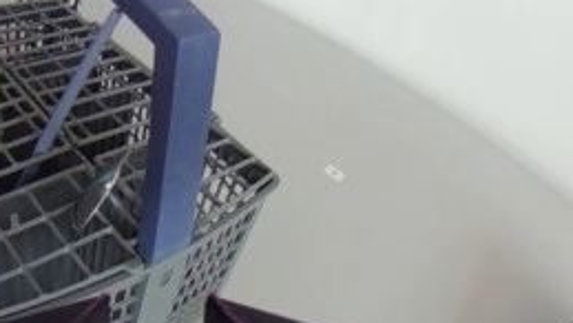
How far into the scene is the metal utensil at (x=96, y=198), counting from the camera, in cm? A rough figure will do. Estimated at 18 cm.
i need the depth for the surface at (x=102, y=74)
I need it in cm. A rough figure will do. It's about 26 cm away.
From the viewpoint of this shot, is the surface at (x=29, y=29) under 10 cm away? Nope
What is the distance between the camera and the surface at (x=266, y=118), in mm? 499 mm from the camera.
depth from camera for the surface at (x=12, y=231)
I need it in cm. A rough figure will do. About 16 cm from the camera.
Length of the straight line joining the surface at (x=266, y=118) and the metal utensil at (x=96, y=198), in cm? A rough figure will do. Approximately 32 cm.
